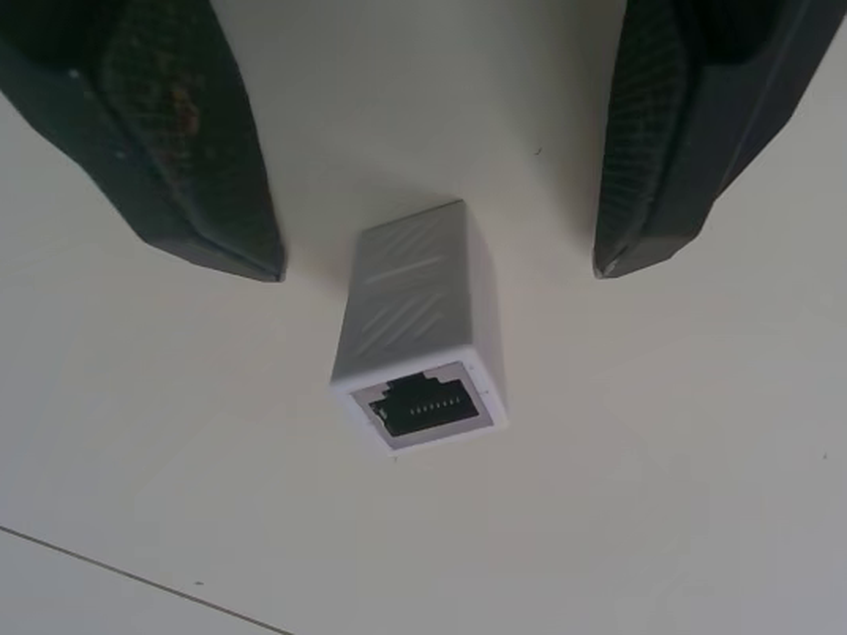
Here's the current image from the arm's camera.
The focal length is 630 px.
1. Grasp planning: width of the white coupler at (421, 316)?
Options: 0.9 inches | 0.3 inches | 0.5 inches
0.9 inches
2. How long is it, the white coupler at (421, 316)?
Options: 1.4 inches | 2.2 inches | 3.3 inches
1.4 inches
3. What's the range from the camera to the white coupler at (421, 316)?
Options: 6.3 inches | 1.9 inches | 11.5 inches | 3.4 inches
3.4 inches
